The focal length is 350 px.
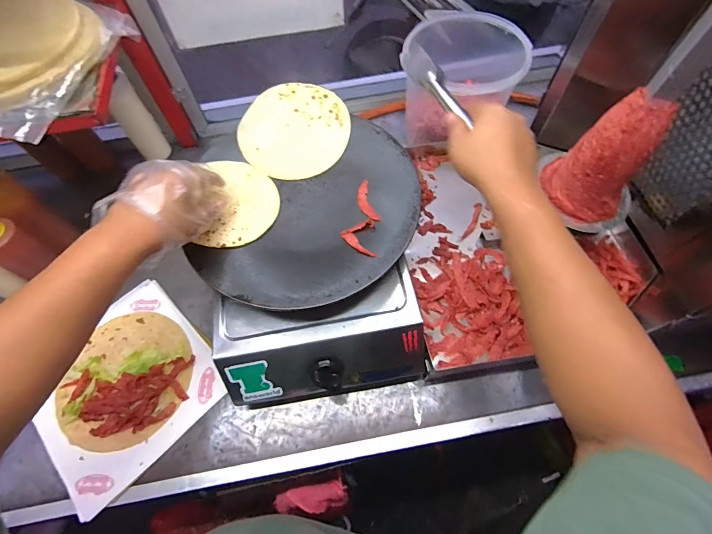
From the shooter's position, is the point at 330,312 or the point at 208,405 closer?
the point at 330,312

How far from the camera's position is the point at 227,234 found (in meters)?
0.487

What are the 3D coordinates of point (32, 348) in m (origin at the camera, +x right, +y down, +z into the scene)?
(-0.295, 0.075, 0.316)

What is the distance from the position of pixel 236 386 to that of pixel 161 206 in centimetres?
25.3

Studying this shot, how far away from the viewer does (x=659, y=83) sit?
0.364 meters

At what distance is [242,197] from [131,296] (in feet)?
0.967

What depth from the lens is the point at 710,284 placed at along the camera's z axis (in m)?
0.455

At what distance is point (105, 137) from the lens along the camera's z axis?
77.1cm

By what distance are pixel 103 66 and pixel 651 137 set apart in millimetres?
672

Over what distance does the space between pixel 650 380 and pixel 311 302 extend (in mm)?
325

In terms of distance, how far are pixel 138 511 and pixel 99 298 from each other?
1.583 metres

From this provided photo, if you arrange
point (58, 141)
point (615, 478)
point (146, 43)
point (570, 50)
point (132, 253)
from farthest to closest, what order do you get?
point (58, 141)
point (146, 43)
point (570, 50)
point (132, 253)
point (615, 478)

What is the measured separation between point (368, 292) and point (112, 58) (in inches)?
18.69

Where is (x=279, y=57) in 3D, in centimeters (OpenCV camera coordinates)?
(-46.1, -125.0, 213.3)

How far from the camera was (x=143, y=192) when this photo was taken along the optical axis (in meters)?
0.374

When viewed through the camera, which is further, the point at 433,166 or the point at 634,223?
the point at 433,166

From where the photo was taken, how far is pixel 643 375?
0.904 ft

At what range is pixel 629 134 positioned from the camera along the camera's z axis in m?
0.393

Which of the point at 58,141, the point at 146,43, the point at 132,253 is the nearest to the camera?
the point at 132,253

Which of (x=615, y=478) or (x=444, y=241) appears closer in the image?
(x=615, y=478)

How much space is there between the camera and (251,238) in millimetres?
491

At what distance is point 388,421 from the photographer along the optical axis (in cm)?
51.5

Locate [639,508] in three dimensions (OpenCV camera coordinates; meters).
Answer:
(0.182, 0.155, 0.229)
